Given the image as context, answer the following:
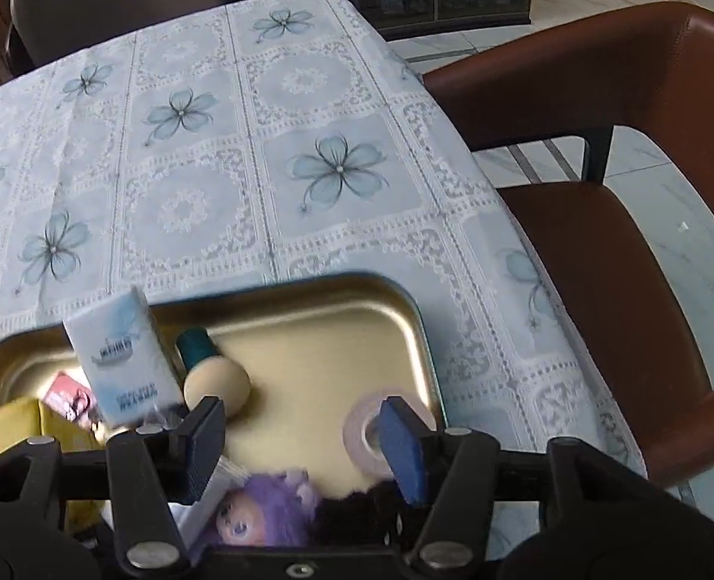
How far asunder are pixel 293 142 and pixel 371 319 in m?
0.186

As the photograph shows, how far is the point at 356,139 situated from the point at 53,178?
0.303 meters

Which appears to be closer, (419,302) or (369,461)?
(369,461)

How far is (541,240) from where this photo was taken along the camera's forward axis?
731mm

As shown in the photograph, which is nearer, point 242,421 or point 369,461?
point 369,461

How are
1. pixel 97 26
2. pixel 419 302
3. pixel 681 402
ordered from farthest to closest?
pixel 97 26 → pixel 681 402 → pixel 419 302

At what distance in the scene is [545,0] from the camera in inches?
76.21

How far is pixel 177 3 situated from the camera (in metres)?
0.952

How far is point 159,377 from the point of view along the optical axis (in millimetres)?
271

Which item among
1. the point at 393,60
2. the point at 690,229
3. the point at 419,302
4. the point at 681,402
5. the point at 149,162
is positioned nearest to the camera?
the point at 419,302

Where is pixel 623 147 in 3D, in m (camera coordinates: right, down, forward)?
(0.889, -0.463, 1.436)

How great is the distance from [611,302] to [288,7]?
23.54 inches

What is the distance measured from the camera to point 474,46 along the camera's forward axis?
5.717ft

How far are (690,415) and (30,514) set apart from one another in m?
0.447

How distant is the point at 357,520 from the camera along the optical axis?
0.220 metres

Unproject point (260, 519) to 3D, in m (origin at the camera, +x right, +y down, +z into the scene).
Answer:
(-0.045, 0.112, 0.222)

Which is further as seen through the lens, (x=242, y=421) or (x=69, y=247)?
(x=69, y=247)

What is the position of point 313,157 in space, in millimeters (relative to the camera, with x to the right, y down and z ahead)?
(-34, -109, 402)

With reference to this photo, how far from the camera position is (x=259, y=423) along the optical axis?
0.940 ft

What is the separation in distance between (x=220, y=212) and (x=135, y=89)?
24.1 centimetres

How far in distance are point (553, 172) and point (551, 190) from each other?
0.698m

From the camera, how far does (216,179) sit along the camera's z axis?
15.67 inches

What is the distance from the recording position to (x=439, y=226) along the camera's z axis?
0.356m
